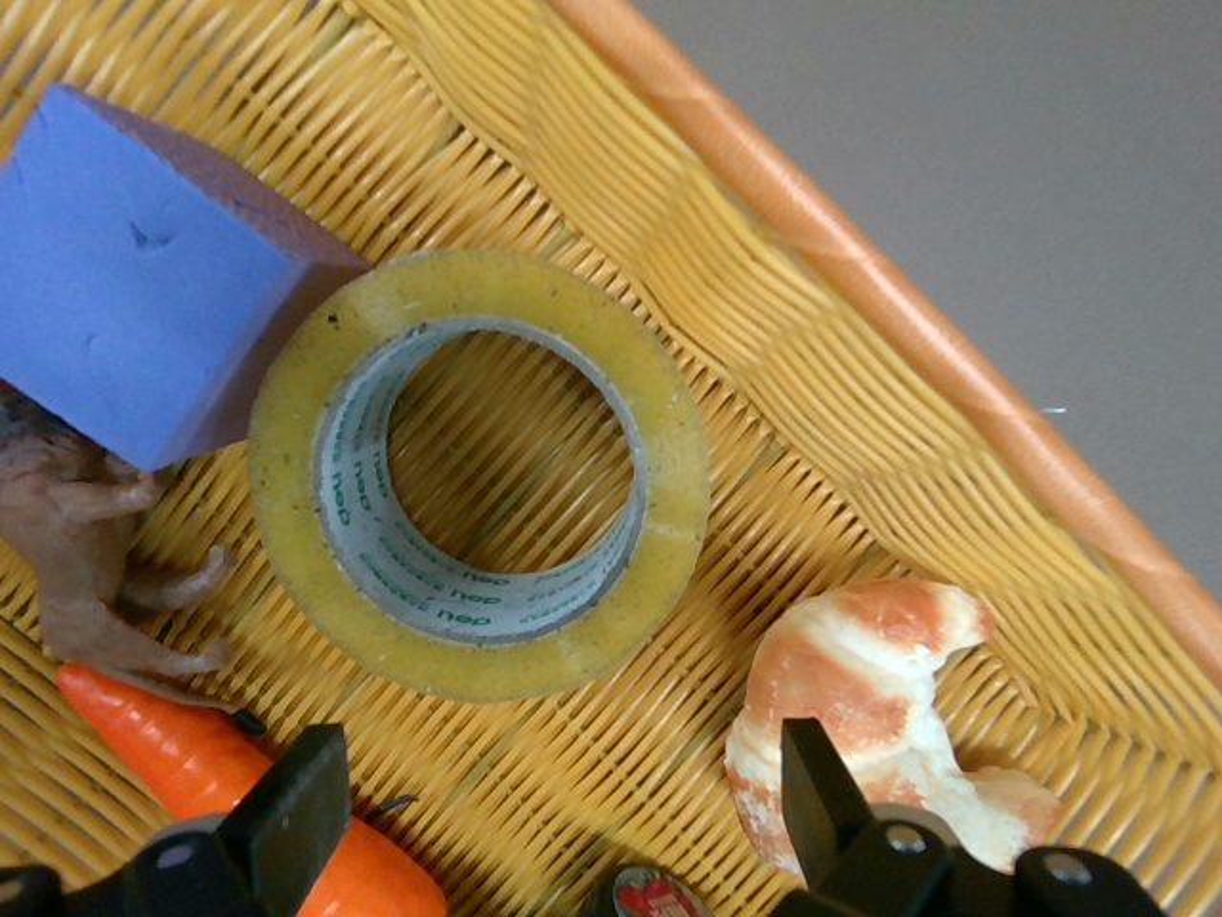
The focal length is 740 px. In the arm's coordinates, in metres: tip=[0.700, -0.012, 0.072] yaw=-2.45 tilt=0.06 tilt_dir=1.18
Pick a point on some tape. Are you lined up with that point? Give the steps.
Tape: pixel (480, 474)
Where the gripper would land: (576, 684)
Error right in the image ≈ -0.034 m
Error up in the image ≈ 0.045 m
Image right, in the arm's axes = (cos(yaw), sin(yaw)) = (cos(-2.45), sin(-2.45)) = (-0.770, -0.638)
Image up, in the arm's axes = (-sin(yaw), cos(yaw)) = (0.638, -0.770)
Move = error right · image right + error up · image up = -0.034 · (-0.770, -0.638) + 0.045 · (0.638, -0.770) = (0.055, -0.013) m
New position = tip + move = (0.700, -0.012) + (0.055, -0.013) = (0.755, -0.025) m
Distance to move = √(0.055² + (-0.013)²) = 0.057 m
Lined up (within 0.02 m)? 0.057 ≥ 0.02, so no
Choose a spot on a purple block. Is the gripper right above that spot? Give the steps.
Purple block: pixel (136, 268)
Where the gripper would land: (576, 684)
Error right in the image ≈ -0.093 m
Error up in the image ≈ 0.103 m
Image right, in the arm's axes = (cos(yaw), sin(yaw)) = (cos(-2.45), sin(-2.45)) = (-0.770, -0.638)
Image up, in the arm's axes = (-sin(yaw), cos(yaw)) = (0.638, -0.770)
Move = error right · image right + error up · image up = -0.093 · (-0.770, -0.638) + 0.103 · (0.638, -0.770) = (0.137, -0.020) m
New position = tip + move = (0.700, -0.012) + (0.137, -0.020) = (0.837, -0.032) m
Distance to move = √(0.137² + (-0.020)²) = 0.138 m
Lined up (within 0.02 m)? 0.138 ≥ 0.02, so no
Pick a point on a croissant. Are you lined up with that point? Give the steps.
Croissant: pixel (867, 717)
Where the gripper would land: (576, 684)
Error right in the image ≈ 0.074 m
Error up in the image ≈ -0.011 m
Image right, in the arm's axes = (cos(yaw), sin(yaw)) = (cos(-2.45), sin(-2.45)) = (-0.770, -0.638)
Image up, in the arm's axes = (-sin(yaw), cos(yaw)) = (0.638, -0.770)
Move = error right · image right + error up · image up = 0.074 · (-0.770, -0.638) + (-0.011) · (0.638, -0.770) = (-0.064, -0.039) m
New position = tip + move = (0.700, -0.012) + (-0.064, -0.039) = (0.636, -0.051) m
Distance to move = √((-0.064)² + (-0.039)²) = 0.075 m
Lined up (within 0.02 m)? 0.075 ≥ 0.02, so no
